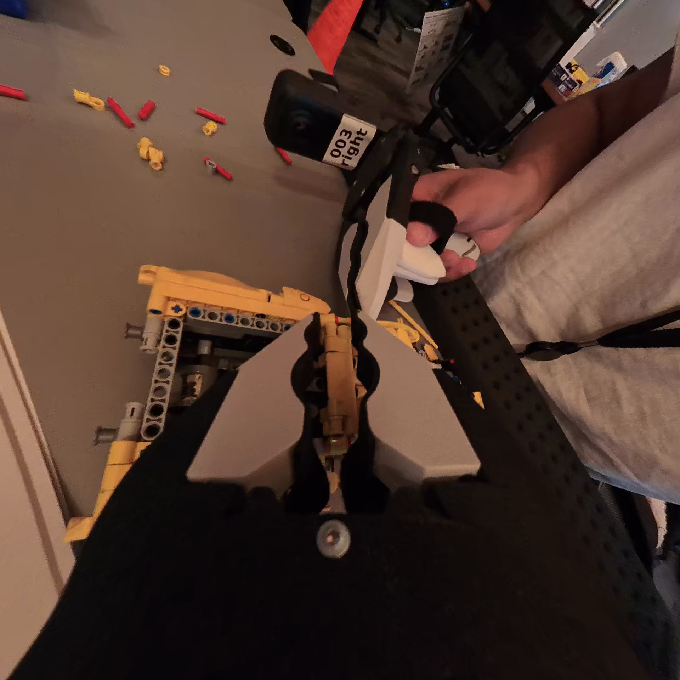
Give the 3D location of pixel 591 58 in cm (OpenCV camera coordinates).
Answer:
(309.7, -346.8, 351.2)

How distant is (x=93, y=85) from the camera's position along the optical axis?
21.4cm

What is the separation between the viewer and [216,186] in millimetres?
235

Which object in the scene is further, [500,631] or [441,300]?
[441,300]

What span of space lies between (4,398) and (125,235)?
0.11m

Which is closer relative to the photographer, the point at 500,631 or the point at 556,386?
the point at 500,631

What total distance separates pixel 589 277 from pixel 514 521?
32.0 cm

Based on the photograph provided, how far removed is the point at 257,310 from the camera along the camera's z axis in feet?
0.50

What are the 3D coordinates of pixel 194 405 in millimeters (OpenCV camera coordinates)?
(-41, 19, 81)

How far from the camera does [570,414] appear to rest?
0.30 m

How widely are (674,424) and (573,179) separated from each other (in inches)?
9.47

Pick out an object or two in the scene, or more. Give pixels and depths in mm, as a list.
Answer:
- grey table (110,220): 182 mm
- black perforated strip (515,404): 283 mm

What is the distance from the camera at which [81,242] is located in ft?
0.55

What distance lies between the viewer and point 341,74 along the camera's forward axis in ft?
6.80

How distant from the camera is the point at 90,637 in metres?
0.04

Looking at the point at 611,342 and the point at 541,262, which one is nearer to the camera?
the point at 611,342

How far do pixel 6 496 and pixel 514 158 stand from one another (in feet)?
1.35

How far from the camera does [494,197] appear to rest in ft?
0.71
